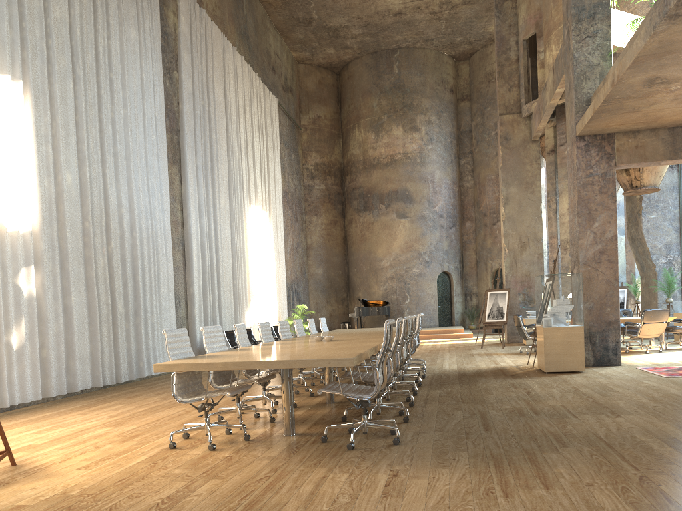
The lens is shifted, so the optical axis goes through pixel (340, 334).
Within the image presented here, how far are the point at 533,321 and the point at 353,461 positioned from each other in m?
12.3

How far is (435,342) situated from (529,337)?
241 inches

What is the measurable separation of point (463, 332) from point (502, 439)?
16.8m

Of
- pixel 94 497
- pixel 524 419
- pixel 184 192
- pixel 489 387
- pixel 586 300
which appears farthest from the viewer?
pixel 184 192

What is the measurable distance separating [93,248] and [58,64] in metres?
2.74

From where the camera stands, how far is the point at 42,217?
8.27 m

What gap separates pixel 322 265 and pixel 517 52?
11.4 m

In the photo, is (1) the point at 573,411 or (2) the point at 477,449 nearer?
(2) the point at 477,449

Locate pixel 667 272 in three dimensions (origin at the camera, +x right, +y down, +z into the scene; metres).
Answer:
(8.30, -1.58, 14.90)

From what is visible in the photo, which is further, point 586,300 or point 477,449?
point 586,300

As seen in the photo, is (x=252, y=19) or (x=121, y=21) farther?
(x=252, y=19)

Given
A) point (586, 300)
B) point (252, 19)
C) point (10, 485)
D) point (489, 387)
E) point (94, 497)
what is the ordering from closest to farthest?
1. point (94, 497)
2. point (10, 485)
3. point (489, 387)
4. point (586, 300)
5. point (252, 19)

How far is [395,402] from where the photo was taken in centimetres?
603

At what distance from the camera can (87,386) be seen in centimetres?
919

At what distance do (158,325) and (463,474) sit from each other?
8.89 m

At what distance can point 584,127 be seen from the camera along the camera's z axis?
925 cm

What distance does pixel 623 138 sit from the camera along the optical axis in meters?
9.60

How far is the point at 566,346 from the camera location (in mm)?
9039

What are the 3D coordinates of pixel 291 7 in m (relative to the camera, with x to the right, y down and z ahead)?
(-1.69, -11.13, 19.91)

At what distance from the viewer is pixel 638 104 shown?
8295 millimetres

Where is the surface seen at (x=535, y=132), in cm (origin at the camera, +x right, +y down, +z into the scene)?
(523, -542, 1571)

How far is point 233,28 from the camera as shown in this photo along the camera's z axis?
16.9 m

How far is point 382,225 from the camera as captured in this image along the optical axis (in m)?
23.8
